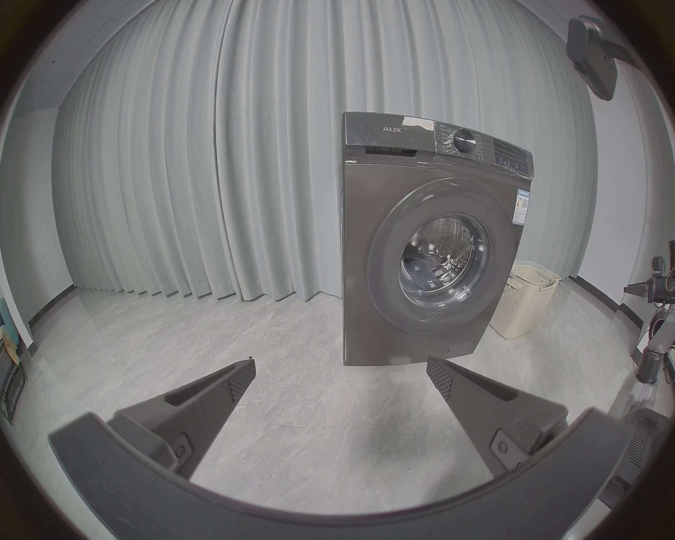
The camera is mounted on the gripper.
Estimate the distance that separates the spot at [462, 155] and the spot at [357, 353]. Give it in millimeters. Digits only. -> 702
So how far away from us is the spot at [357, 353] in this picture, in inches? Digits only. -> 25.3
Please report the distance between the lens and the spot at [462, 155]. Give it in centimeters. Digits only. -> 34.4
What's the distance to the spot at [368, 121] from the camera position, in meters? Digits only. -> 0.333
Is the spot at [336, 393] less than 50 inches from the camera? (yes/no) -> Yes
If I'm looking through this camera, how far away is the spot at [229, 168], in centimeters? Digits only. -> 79.0
